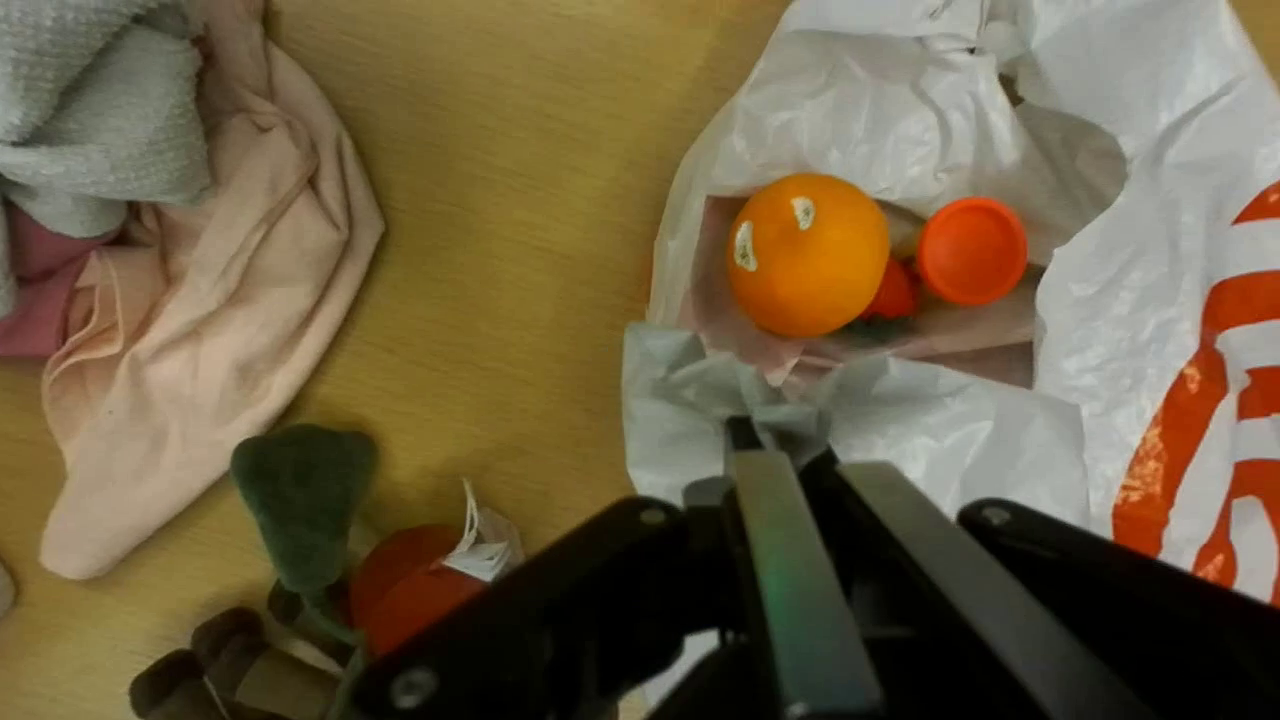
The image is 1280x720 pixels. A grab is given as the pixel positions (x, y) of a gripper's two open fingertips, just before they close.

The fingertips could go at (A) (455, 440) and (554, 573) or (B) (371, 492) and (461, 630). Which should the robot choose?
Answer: B

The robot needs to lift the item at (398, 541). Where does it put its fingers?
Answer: [[380, 513], [451, 609]]

